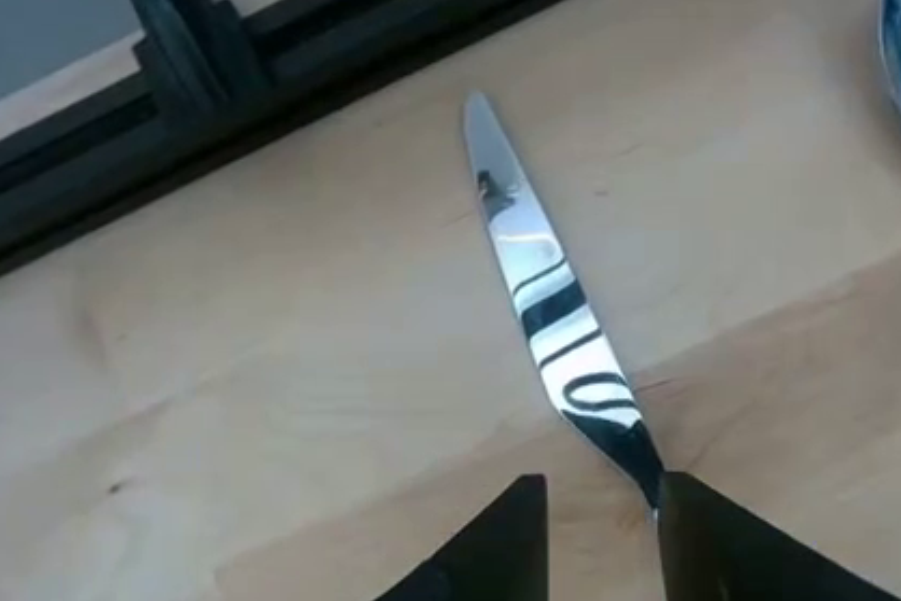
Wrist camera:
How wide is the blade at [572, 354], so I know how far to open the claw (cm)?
approx. 1.7 centimetres
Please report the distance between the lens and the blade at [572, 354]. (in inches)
approx. 6.7 inches
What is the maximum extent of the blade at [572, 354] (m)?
approx. 0.095 metres
